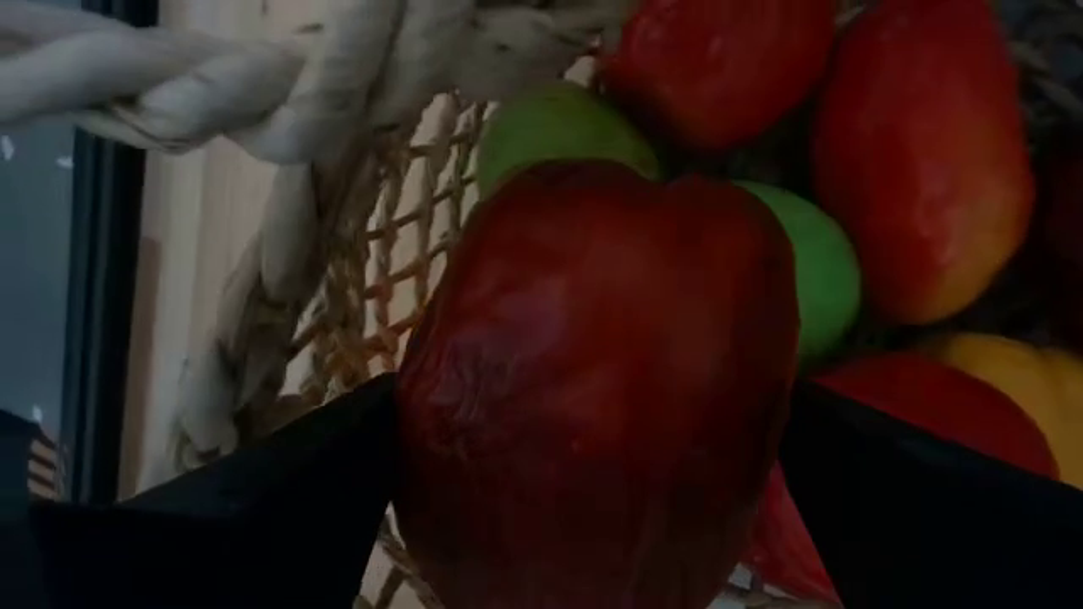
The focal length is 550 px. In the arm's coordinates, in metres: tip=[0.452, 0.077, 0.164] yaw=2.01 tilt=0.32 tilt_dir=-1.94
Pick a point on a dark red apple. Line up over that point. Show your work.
Dark red apple: at (601, 381)
Going straight down, the gripper lands at: (596, 405)
Error right in the image ≈ 0.005 m
Error up in the image ≈ 0.013 m
Image right, in the arm's axes = (cos(yaw), sin(yaw)) = (cos(2.01), sin(2.01)) = (-0.425, 0.905)
Image up, in the arm's axes = (-sin(yaw), cos(yaw)) = (-0.905, -0.425)
Move = error right · image right + error up · image up = 0.005 · (-0.425, 0.905) + 0.013 · (-0.905, -0.425) = (-0.014, -0.001) m
Target = tip + move = (0.452, 0.077) + (-0.014, -0.001) = (0.438, 0.076) m
Length of the move = √((-0.014)² + (-0.001)²) = 0.014 m
Lined up to begin with (within 0.02 m)? 0.014 < 0.02, so yes
